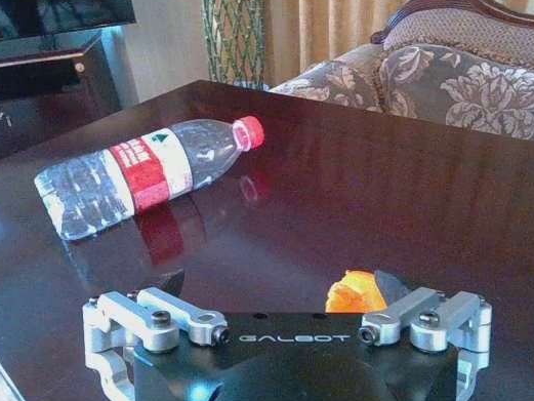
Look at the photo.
Report the longest visible dimension of the bottle seen at (91, 192). Measure in cm. Round it.

roughly 20cm

need width of the bottle seen at (91, 192)
Measure in cm. Round it.

roughly 6cm

Camera-to-bottle seen at (91, 192) range, in cm? Round it.

roughly 31cm

